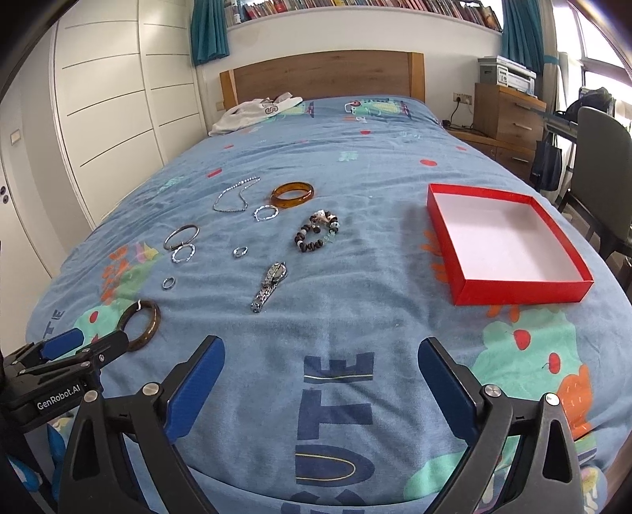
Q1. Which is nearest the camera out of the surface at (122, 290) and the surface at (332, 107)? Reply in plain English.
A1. I'd say the surface at (122, 290).

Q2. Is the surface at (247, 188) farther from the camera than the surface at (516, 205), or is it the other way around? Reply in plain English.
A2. The surface at (247, 188), it's more distant.

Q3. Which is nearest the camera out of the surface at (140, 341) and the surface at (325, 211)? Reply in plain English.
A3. The surface at (140, 341), it seems.

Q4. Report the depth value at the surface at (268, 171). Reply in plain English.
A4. Depth: 51.5 cm.

